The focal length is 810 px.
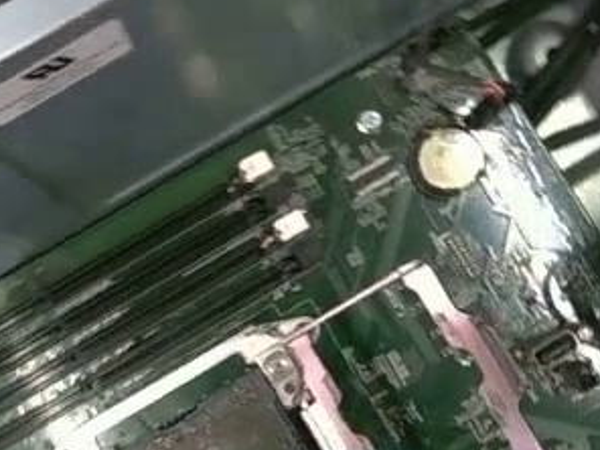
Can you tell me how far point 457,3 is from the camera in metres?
0.263

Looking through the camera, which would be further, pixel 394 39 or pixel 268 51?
pixel 394 39

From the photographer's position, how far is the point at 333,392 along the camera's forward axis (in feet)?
0.785

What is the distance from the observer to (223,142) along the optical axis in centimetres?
25.5

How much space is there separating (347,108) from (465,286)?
0.222 ft

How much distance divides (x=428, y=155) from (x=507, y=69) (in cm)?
5.2

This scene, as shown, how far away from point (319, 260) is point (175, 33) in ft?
0.359

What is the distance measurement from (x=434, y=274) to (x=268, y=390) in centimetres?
6.3

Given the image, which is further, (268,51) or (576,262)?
(576,262)

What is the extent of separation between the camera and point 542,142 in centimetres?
26.3

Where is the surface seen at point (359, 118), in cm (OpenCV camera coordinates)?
(1.9, -3.4, 26.0)

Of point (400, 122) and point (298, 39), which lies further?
point (400, 122)

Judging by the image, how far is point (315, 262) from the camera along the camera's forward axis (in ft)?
0.831

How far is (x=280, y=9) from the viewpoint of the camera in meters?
0.182

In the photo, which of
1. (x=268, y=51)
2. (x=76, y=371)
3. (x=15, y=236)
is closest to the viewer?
(x=268, y=51)

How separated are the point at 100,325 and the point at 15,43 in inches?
6.05

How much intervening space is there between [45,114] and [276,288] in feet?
0.359

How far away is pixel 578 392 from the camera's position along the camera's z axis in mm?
252

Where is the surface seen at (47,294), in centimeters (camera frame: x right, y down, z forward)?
(-7.9, 2.2, 24.6)

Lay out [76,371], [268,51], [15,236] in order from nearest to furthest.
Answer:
1. [268,51]
2. [15,236]
3. [76,371]

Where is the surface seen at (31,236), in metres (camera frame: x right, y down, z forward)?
(-0.079, 0.003, 0.233)

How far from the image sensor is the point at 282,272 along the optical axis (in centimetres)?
24.9

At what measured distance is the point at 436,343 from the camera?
25.3 centimetres
